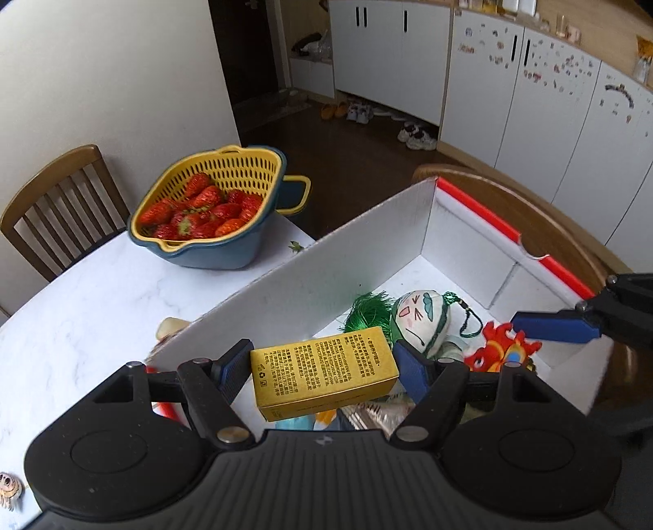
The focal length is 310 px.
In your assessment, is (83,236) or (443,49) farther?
(443,49)

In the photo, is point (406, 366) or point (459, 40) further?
point (459, 40)

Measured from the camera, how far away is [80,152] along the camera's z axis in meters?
0.659

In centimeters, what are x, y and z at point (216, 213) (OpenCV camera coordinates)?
(-11.3, -6.3, 30.9)

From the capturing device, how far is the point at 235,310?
193 millimetres

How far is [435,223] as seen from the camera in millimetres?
285

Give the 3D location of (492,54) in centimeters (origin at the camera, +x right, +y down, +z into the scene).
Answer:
(85.3, -109.4, 106.8)

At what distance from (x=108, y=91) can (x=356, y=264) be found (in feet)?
3.333

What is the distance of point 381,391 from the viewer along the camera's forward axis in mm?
132

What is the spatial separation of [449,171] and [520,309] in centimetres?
23.5

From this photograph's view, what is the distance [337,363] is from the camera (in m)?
0.133

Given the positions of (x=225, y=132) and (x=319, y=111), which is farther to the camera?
(x=319, y=111)

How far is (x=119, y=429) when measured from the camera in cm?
5.2

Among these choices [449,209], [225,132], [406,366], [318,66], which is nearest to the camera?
[406,366]

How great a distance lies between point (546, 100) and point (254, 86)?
2.419 metres

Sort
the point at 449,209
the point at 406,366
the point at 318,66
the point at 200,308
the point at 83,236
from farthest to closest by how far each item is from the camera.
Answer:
the point at 318,66 → the point at 83,236 → the point at 200,308 → the point at 449,209 → the point at 406,366

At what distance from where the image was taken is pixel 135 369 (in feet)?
0.283

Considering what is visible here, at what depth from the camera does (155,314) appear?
0.312 meters

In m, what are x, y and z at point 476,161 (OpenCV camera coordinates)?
(0.915, -0.660, 1.576)

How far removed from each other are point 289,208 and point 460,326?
0.967m

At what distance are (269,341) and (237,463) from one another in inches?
7.58

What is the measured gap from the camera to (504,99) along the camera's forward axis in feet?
3.892

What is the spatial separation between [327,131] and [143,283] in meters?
1.997
